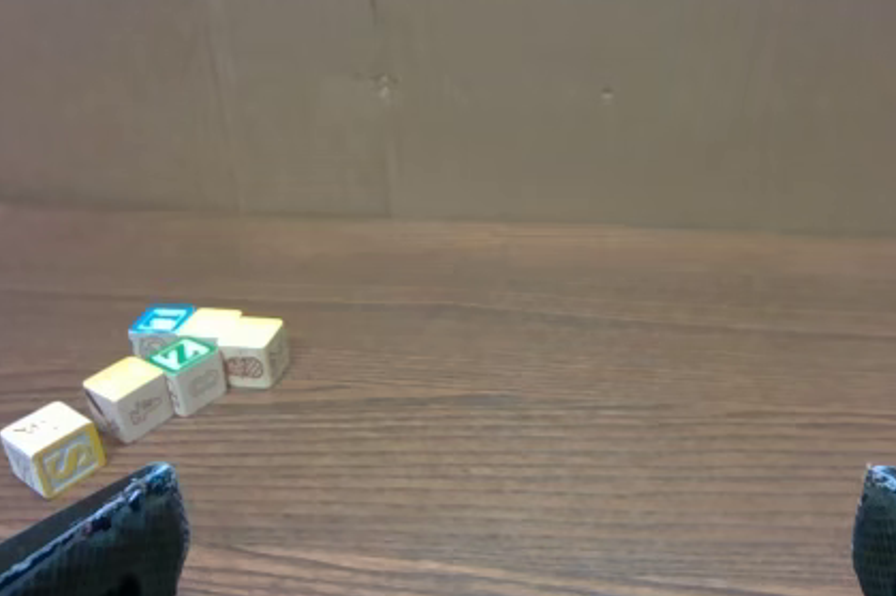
What's the grasp width for the pale wooden block at <253, 344>?
3.6 cm
Which of these is closer to the viewer: the pale wooden block at <253, 344> or the cream cube at <54, 447>?
the cream cube
